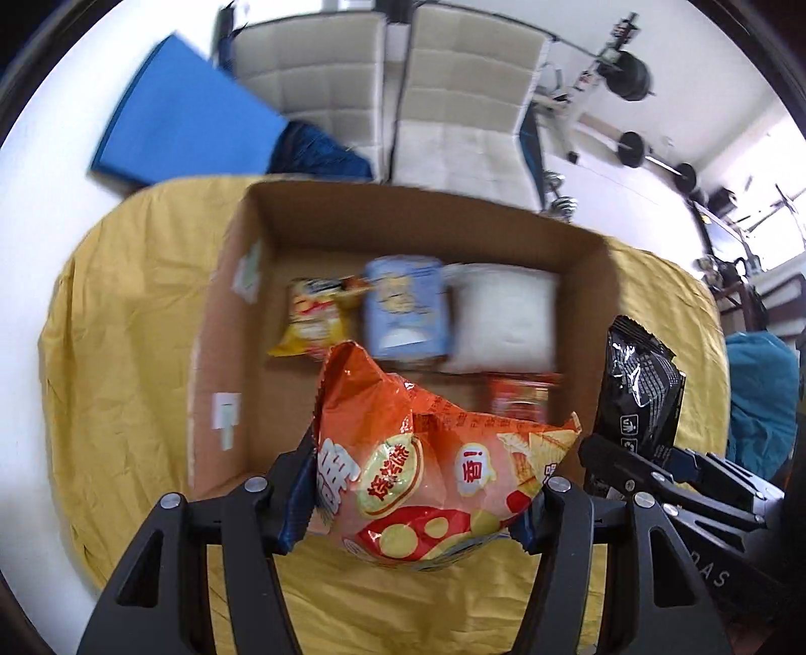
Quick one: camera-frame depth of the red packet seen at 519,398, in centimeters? 28.5 cm
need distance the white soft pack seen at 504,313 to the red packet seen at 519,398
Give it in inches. 3.4 in
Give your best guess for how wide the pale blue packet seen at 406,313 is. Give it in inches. 3.4 in
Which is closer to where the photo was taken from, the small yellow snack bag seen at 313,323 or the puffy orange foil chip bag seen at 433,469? the puffy orange foil chip bag
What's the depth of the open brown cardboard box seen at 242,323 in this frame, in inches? 10.5 in
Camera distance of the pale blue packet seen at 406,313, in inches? 11.5 in
